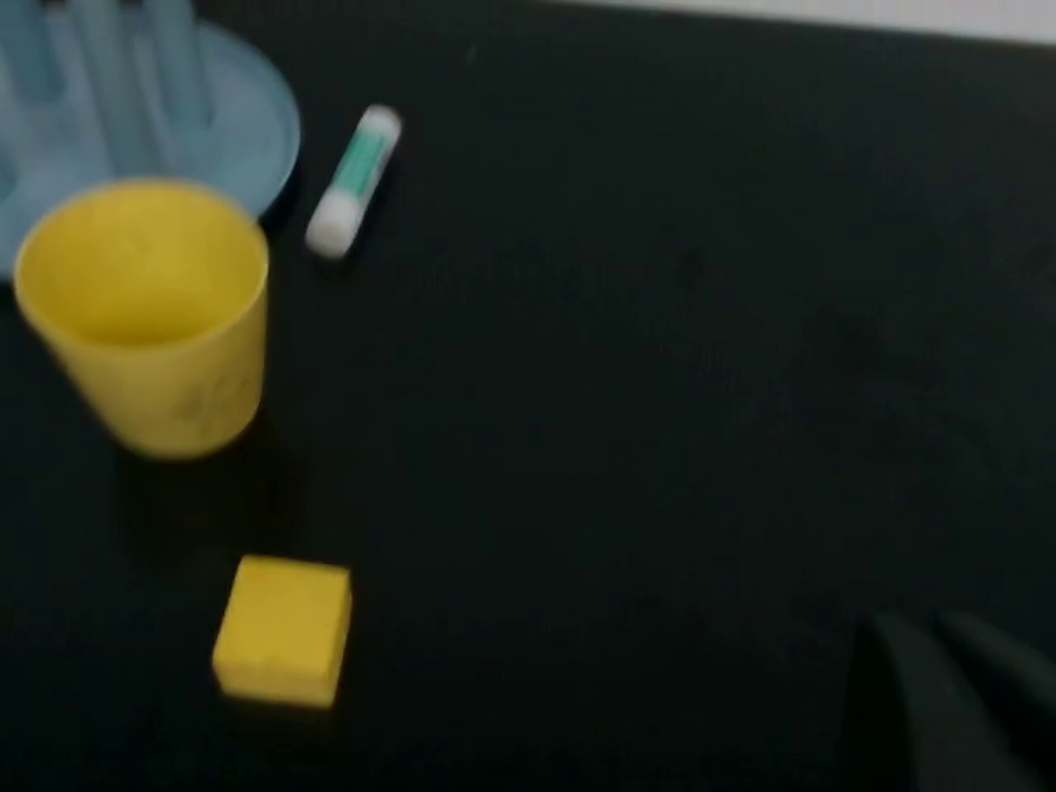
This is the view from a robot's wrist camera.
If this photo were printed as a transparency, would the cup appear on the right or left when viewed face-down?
Right
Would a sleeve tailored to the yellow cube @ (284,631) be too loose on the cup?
No
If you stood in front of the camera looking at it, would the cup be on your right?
Yes
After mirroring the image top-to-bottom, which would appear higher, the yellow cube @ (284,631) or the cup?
The yellow cube
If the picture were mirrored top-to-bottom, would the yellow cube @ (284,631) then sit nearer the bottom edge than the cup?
No
